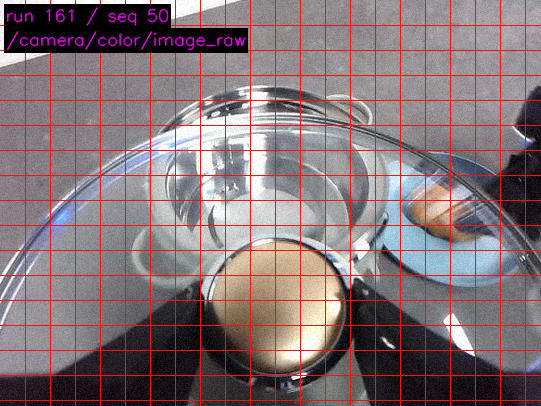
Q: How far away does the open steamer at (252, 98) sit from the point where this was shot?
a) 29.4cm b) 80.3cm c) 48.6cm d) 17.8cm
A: c
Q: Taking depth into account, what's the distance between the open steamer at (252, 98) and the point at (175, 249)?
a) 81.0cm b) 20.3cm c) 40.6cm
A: b
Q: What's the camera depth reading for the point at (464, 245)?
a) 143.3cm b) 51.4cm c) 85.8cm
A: b
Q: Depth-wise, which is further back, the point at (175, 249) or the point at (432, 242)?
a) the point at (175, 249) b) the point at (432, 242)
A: b
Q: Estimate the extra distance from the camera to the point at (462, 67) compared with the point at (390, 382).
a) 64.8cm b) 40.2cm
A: a
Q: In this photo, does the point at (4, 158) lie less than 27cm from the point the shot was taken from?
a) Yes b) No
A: b
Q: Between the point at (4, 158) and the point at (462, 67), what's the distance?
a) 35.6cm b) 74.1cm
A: b
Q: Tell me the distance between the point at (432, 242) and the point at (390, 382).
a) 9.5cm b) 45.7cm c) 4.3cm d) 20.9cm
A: b
